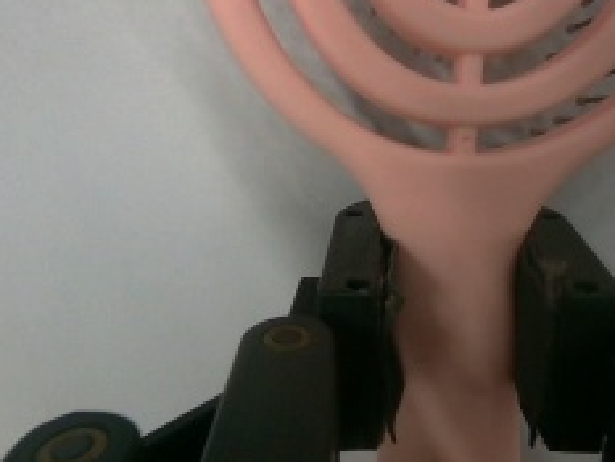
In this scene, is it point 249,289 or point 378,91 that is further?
point 249,289

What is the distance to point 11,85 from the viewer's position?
0.107 metres

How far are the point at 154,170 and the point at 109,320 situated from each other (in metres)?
0.030

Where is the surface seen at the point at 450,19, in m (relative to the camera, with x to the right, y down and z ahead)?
(0.016, -0.023, 0.061)

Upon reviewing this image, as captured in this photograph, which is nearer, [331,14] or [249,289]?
[331,14]

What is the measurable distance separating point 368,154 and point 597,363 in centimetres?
3.7

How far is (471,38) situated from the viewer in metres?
0.061

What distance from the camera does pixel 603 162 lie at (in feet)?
0.326

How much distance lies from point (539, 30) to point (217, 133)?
0.061 meters

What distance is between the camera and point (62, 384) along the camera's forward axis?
11.6 cm

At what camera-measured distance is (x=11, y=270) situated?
0.371 feet

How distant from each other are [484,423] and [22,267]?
0.283ft

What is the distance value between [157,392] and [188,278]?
23 millimetres

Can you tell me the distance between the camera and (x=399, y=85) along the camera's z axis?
6.4 cm

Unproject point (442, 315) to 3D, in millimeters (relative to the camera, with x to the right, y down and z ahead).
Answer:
(18, 11, 73)

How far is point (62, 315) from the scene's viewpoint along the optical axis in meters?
0.114

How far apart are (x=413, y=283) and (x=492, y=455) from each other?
0.027 metres

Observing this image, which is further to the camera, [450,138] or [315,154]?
[315,154]

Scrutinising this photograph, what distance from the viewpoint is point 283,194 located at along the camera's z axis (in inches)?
4.17

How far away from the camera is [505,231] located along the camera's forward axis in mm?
70

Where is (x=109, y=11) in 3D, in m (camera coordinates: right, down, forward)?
(-0.034, -0.038, 0.103)
